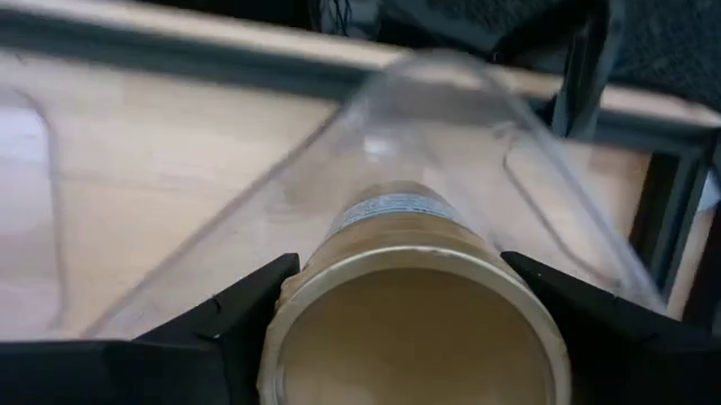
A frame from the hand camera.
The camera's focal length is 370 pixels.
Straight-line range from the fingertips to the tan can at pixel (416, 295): 3.8 cm.
